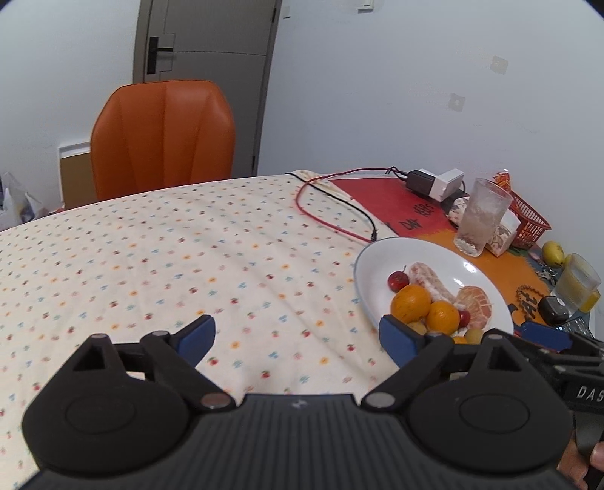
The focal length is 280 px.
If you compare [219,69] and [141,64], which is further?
[219,69]

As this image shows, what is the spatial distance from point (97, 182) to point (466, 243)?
38.41 inches

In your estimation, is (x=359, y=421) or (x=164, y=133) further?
(x=164, y=133)

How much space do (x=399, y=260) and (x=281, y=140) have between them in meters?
1.524

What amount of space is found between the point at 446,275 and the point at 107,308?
16.25 inches

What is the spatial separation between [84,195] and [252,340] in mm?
1710

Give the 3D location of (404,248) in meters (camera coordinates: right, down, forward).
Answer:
(0.139, -0.004, 0.353)

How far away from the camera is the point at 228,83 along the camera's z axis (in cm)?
153.9

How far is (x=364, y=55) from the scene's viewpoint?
0.949 metres

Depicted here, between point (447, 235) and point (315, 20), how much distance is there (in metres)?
1.374

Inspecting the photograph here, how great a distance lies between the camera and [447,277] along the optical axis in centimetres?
34.2

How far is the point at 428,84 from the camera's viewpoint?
2.501 ft

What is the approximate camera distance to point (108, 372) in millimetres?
61

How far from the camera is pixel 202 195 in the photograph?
44.6cm

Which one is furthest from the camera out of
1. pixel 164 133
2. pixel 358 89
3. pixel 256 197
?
pixel 358 89

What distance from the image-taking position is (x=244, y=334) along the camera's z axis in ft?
0.820

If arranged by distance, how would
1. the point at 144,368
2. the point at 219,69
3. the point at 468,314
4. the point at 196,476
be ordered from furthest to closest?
1. the point at 219,69
2. the point at 468,314
3. the point at 144,368
4. the point at 196,476

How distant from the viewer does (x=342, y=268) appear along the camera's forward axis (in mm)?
348

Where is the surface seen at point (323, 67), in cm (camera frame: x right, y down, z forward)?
(12.4, -92.2, 117.9)

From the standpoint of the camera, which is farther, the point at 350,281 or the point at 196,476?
the point at 350,281

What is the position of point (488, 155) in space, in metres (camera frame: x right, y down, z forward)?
(0.565, -0.288, 0.663)

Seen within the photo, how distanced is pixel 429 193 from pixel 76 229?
68.4 cm

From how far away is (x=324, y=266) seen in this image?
0.347m
